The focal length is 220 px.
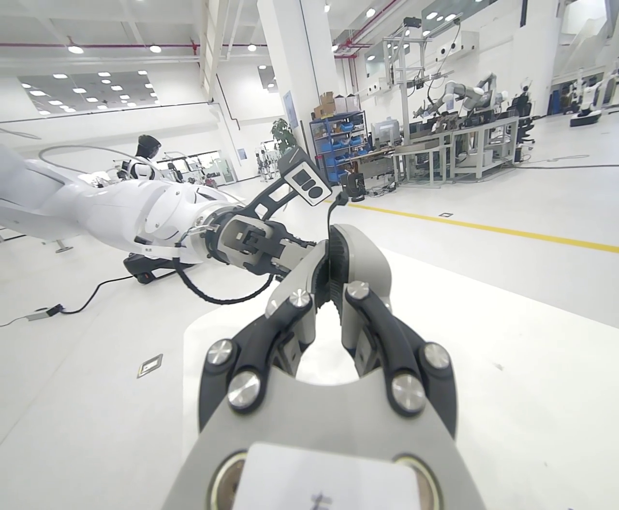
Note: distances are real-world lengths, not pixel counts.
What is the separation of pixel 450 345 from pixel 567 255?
181.5 centimetres

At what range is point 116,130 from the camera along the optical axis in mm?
5485

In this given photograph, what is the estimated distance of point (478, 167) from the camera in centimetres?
323.6

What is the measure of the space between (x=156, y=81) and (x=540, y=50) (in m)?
9.185

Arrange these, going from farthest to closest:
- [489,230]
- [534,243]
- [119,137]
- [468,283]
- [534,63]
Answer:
[119,137] → [534,63] → [489,230] → [534,243] → [468,283]

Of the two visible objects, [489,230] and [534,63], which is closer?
[489,230]

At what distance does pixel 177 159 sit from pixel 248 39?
12.599 ft

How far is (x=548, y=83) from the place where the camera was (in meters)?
4.712

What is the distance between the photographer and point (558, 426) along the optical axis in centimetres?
24.2

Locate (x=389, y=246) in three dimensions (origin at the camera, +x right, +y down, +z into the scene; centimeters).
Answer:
(60.2, 7.8, 213.0)

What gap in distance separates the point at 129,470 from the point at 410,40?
17.934 feet

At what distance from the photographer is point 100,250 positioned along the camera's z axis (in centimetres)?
410.5

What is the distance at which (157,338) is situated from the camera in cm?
161.0

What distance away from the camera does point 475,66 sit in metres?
5.249

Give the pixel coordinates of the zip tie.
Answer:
(338, 199)

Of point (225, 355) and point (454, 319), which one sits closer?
point (225, 355)

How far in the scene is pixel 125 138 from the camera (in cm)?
560.6

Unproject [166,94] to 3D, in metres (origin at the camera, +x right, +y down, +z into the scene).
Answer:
(-4.458, -3.977, 5.935)
